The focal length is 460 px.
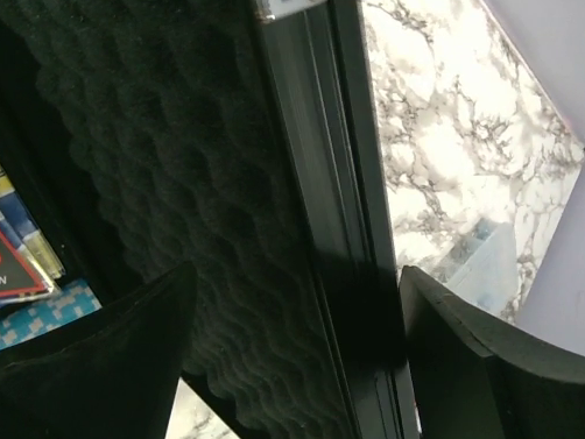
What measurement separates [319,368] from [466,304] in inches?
2.44

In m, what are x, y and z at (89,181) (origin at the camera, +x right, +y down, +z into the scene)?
(-0.109, -0.021, 0.251)

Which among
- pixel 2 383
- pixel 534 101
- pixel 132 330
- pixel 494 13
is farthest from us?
pixel 534 101

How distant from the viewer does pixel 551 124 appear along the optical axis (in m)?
0.679

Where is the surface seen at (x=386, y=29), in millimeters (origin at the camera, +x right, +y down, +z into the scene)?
(87, -175, 416)

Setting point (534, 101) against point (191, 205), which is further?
point (534, 101)

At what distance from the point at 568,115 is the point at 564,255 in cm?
26.6

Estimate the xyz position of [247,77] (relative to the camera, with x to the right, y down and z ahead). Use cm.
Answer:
(-1.0, -3.1, 10.1)

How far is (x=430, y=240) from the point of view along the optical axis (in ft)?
1.842

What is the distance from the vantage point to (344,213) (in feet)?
0.343

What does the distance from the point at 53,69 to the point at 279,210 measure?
5.83 inches

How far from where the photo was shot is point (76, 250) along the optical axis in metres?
0.264

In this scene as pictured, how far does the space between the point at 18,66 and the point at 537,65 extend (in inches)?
23.55

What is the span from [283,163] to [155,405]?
67 mm

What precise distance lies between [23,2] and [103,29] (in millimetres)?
71

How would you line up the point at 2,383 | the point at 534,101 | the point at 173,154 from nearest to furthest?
the point at 2,383 < the point at 173,154 < the point at 534,101

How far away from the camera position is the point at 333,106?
0.093 metres

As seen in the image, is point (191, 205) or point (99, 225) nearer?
point (191, 205)

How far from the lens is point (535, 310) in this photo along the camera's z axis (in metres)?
0.818

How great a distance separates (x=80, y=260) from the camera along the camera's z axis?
268 mm

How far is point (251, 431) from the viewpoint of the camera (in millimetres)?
261

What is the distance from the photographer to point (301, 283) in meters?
0.128

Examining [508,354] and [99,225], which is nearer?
[508,354]
